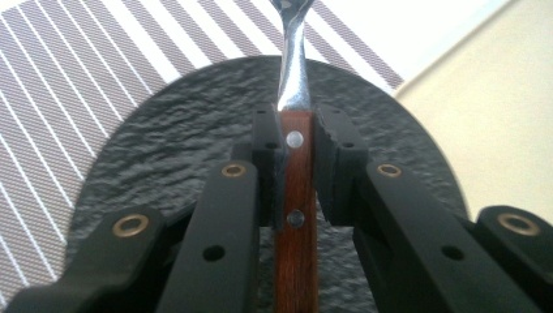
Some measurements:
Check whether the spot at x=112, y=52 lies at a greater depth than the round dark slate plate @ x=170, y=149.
yes
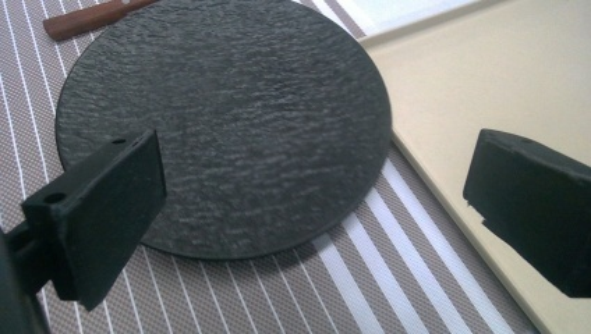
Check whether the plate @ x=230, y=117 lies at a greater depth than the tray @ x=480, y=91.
no
